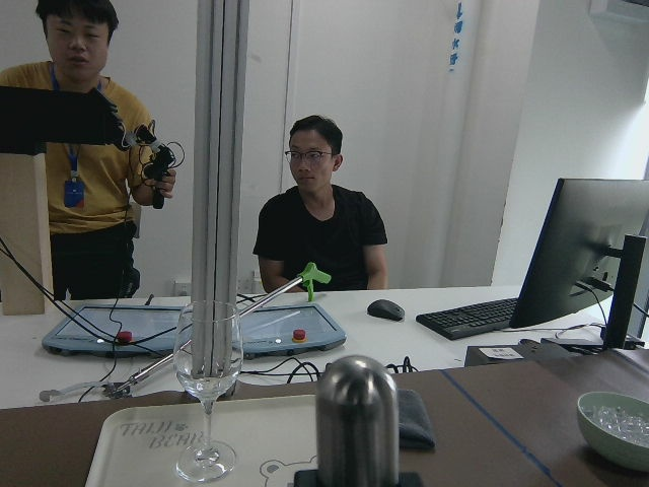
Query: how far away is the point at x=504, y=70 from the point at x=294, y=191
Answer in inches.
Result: Around 49.4 in
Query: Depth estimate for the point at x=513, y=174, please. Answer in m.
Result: Around 2.251 m
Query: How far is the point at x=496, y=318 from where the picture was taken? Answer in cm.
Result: Around 135.3 cm
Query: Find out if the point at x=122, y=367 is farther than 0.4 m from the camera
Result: Yes
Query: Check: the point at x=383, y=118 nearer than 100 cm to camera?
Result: No
